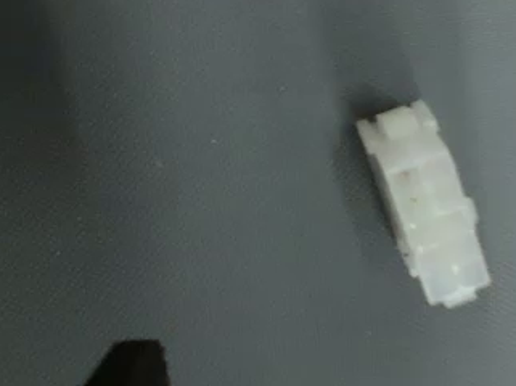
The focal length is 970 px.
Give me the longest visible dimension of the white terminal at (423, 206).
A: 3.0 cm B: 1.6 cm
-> A
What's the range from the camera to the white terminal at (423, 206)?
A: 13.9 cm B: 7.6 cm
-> A
